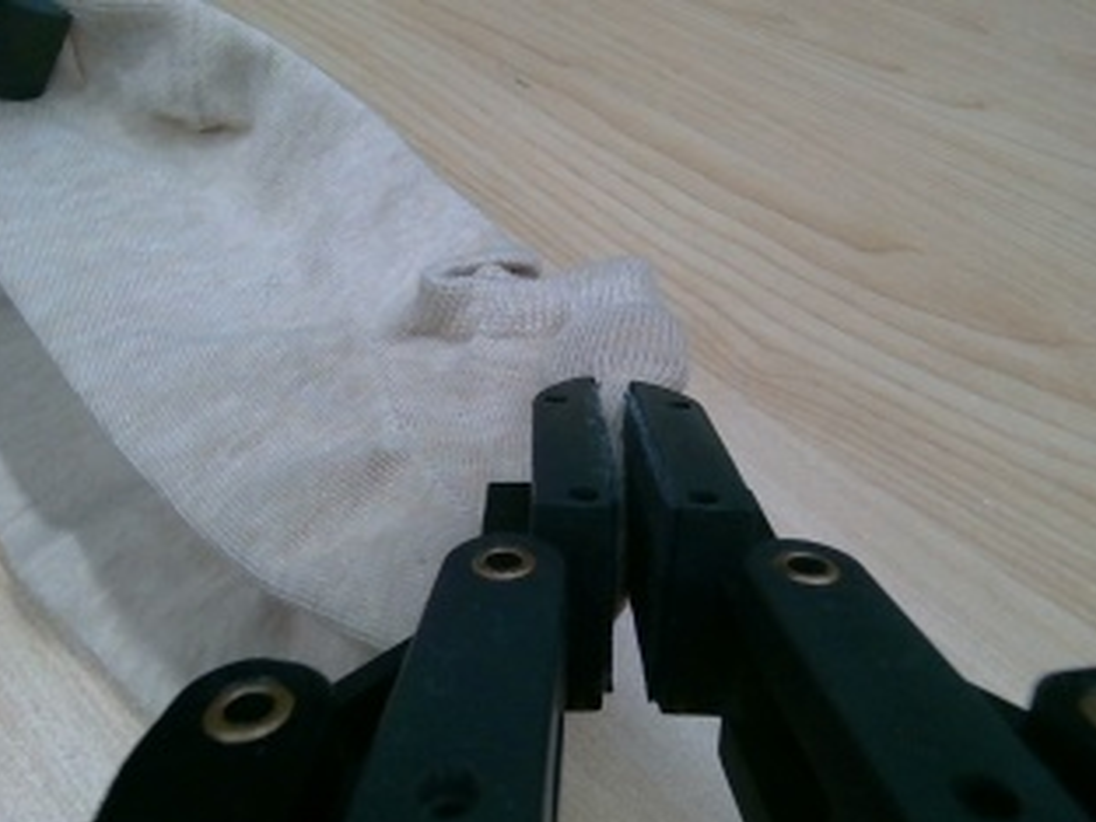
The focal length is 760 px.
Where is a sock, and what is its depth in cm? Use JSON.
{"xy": [306, 334], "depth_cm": 13.3}
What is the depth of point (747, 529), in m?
0.074
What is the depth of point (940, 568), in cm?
16.0
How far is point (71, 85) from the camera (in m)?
0.161
